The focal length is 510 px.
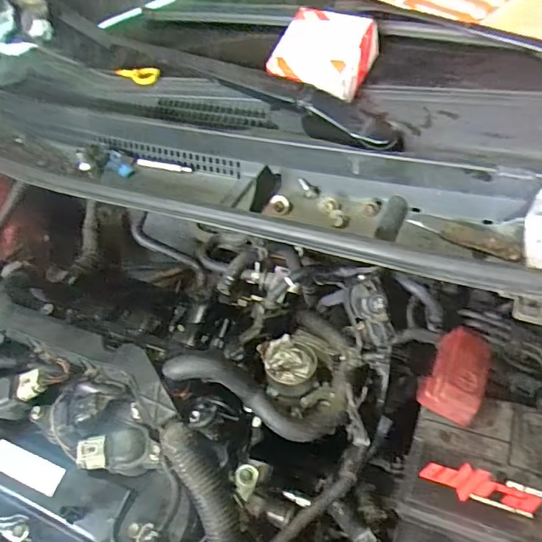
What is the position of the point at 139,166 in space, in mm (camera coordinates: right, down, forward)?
(-160, -127, 625)

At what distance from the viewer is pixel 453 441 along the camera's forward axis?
1.386 ft

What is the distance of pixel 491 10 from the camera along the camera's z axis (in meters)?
0.529

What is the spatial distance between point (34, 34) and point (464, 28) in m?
0.642

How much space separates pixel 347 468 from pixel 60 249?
0.671 metres

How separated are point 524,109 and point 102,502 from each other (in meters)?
0.550

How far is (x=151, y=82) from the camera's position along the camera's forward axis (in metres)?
0.677

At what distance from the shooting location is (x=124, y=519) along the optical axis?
47.9cm

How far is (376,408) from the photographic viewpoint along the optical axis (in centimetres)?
56.9

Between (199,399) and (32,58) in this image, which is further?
(32,58)

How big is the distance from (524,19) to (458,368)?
358 millimetres

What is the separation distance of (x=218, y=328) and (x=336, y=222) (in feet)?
0.992

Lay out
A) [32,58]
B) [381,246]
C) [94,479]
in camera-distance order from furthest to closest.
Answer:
[32,58] > [94,479] > [381,246]

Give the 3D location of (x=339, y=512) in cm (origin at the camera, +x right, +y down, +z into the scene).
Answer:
(7.8, 27.6, 58.9)

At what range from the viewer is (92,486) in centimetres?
49.2

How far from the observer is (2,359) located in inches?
24.07

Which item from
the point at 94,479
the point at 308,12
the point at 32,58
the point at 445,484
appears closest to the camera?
the point at 445,484

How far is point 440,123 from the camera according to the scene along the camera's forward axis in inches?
20.43

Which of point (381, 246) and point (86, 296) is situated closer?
point (381, 246)

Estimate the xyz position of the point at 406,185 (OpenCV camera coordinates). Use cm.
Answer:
(13.0, -8.2, 49.4)

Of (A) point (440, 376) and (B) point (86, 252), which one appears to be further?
(B) point (86, 252)

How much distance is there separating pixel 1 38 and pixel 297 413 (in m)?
0.754

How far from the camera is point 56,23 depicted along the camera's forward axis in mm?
807
